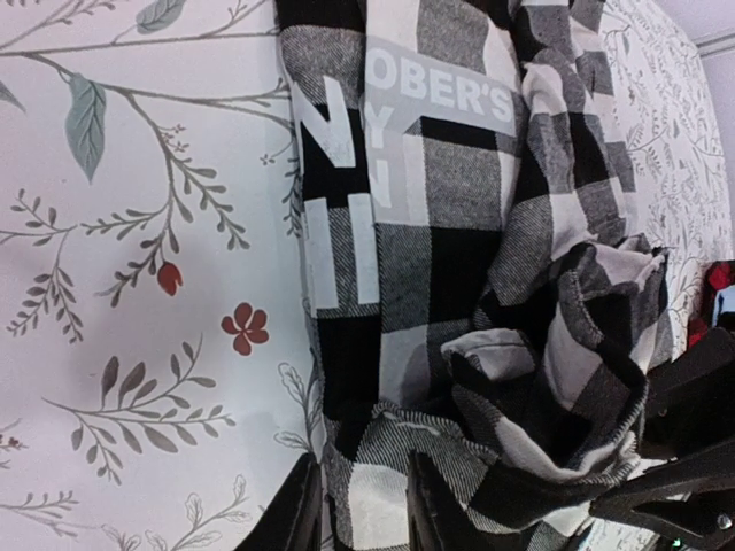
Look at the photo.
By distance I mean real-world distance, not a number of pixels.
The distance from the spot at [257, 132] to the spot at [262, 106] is 11 mm.
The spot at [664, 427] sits 107 mm from the camera.
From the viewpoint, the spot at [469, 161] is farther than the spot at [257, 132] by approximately 21 mm.
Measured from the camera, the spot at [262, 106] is 130 mm away.
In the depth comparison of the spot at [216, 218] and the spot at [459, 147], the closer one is the spot at [216, 218].
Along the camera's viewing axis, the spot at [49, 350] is 98 mm out.
